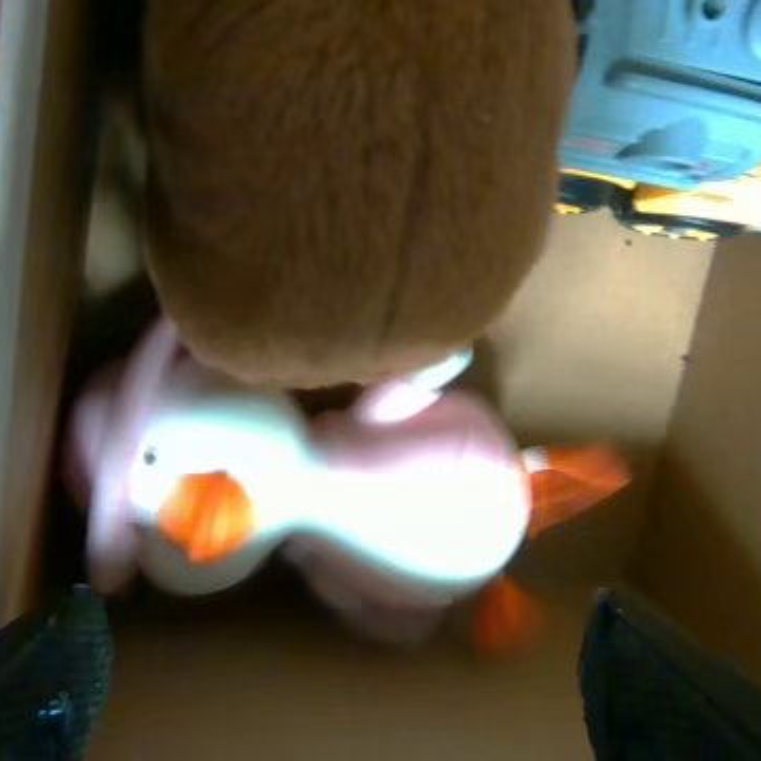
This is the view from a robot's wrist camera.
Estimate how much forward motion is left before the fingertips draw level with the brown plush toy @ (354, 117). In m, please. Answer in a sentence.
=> The along-axis distance from the fingertips to the brown plush toy @ (354, 117) works out to 0.030 meters.
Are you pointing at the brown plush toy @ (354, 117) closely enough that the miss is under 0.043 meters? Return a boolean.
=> False
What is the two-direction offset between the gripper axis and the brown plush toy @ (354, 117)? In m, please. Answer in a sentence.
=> In gripper coordinates, pointing the fingers straight at the brown plush toy @ (354, 117) calls for a shift of 0.004 meters right and 0.063 meters up.
